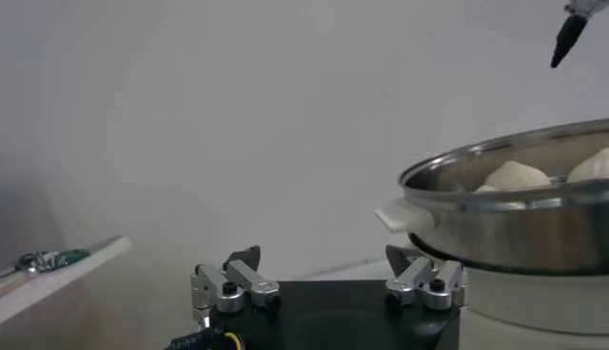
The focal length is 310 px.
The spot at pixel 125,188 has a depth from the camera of 73.3 centimetres.
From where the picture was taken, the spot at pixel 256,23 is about 65.0 centimetres away.
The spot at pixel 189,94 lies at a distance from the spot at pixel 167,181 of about 20.3 centimetres.
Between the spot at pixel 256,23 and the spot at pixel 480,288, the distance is 61.7 centimetres.
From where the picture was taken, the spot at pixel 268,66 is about 66.2 centimetres away.
